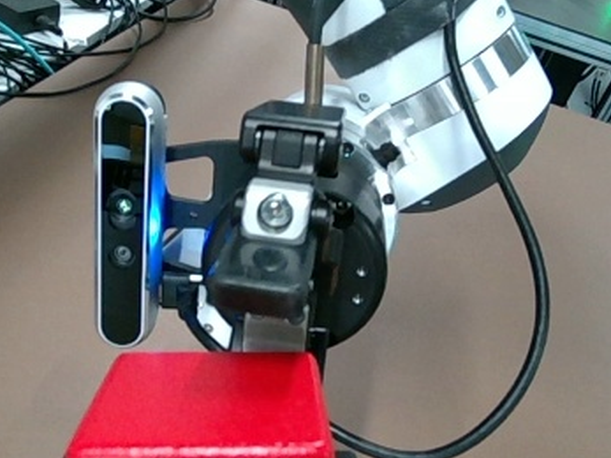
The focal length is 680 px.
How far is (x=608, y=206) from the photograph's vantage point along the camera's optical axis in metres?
0.99

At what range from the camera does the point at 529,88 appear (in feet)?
1.18

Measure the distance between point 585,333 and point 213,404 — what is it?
2.184ft

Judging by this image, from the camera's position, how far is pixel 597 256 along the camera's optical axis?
0.86 meters

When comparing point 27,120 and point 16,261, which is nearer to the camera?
point 16,261

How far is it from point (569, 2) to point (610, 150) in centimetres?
116.8

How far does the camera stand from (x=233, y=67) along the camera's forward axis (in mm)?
1048

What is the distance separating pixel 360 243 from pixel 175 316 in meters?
0.34

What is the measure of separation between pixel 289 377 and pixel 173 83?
868 millimetres

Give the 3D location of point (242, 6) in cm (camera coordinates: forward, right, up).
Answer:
(130.8, -12.4, 42.9)

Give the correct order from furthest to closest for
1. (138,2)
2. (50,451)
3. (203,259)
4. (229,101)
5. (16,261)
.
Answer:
(138,2), (229,101), (16,261), (50,451), (203,259)

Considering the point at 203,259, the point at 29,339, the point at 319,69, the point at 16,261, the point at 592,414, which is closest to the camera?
the point at 203,259

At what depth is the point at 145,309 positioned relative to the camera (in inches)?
9.57

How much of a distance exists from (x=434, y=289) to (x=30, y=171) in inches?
17.00

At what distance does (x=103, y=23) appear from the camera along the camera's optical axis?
3.493 ft

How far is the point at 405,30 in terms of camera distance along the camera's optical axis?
13.05 inches

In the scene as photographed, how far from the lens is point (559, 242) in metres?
0.86

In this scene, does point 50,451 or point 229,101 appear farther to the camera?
point 229,101

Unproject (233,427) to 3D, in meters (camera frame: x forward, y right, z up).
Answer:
(0.122, -0.013, -0.036)

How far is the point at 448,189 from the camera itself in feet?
1.15

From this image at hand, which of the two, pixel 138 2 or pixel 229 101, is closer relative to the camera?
pixel 229 101

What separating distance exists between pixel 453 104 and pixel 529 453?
344mm

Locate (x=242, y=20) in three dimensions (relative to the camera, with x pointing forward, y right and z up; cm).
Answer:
(124.1, -11.8, 38.1)
